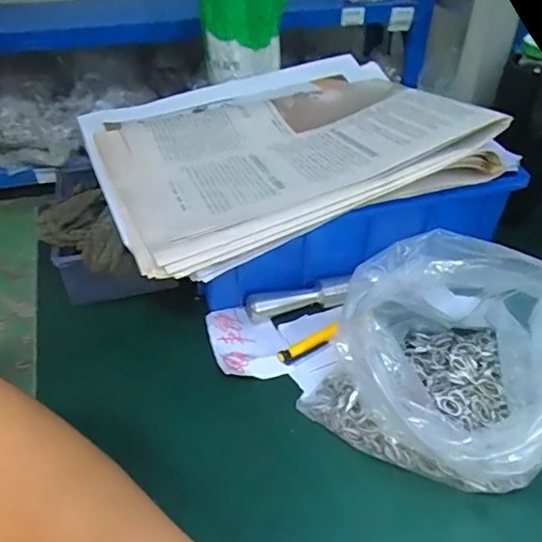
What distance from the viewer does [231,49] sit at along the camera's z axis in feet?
4.68

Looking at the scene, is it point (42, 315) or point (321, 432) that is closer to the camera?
point (321, 432)

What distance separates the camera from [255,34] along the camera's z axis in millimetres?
1403

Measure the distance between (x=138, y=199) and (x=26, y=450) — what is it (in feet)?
0.63

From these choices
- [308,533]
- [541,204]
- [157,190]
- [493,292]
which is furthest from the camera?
[541,204]

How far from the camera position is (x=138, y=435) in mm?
341

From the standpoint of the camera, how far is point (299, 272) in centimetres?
42.7

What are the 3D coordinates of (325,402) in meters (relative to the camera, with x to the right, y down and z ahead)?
(0.037, 0.088, 0.347)

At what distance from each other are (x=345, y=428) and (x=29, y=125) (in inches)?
93.03

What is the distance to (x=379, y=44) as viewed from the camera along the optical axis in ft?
6.12

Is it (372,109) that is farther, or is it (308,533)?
(372,109)

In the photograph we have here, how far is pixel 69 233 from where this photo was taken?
0.40 m

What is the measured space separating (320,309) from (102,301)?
0.18 metres

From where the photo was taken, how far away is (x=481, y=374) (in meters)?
0.35

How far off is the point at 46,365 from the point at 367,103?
0.34m

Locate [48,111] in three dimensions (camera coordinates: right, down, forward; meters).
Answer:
(-0.971, -0.694, 2.266)

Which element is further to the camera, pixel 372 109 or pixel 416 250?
pixel 372 109

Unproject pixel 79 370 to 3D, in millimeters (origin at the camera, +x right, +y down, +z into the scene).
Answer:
(-140, 73, 380)

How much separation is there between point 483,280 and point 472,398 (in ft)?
0.26

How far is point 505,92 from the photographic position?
1.537 feet

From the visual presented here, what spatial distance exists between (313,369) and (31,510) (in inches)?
8.11

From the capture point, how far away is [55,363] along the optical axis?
0.38 meters

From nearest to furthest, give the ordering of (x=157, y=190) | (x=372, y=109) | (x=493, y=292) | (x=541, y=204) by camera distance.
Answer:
(x=493, y=292) → (x=157, y=190) → (x=372, y=109) → (x=541, y=204)
